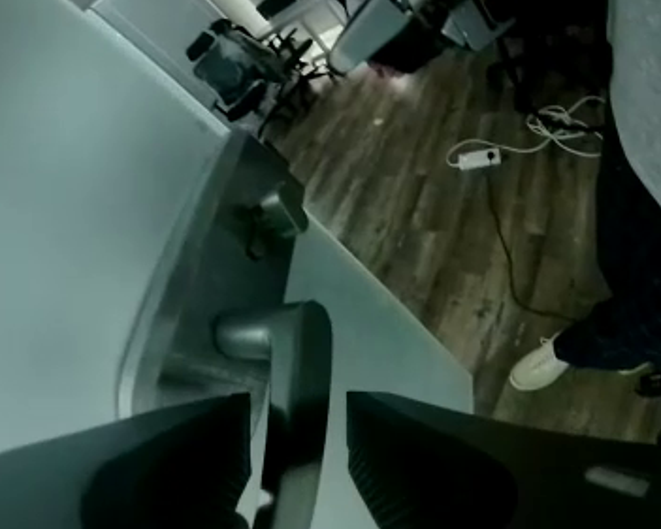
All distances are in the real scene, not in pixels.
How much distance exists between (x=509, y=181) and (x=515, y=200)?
0.103 meters

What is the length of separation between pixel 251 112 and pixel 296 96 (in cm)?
49.2

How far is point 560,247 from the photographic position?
899mm

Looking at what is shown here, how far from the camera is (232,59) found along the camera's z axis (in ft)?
7.262

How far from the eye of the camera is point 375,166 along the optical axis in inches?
62.58

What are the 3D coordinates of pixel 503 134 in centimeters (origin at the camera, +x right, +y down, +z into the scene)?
(85.4, -62.2, 121.6)

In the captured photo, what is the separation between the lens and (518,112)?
3.992 feet

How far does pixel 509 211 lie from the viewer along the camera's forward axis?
1062 mm

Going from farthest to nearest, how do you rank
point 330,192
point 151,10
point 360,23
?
point 151,10, point 330,192, point 360,23

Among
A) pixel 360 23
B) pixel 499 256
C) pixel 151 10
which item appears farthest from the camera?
pixel 151 10

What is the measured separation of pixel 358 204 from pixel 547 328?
1.050m

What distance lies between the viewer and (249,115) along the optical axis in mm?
2516

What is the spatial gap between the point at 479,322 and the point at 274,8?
3582 millimetres

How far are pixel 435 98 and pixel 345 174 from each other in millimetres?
746

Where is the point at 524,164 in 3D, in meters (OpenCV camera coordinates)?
(0.862, -0.430, 1.102)

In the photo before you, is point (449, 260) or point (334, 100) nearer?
point (449, 260)

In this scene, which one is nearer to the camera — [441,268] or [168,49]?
[441,268]

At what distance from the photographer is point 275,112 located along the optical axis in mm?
2571

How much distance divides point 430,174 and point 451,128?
12.83 inches

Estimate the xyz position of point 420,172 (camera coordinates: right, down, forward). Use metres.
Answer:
(0.468, -0.469, 1.396)

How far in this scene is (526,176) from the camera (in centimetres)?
107.8

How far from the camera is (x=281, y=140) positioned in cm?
242.9

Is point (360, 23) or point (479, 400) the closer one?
point (360, 23)
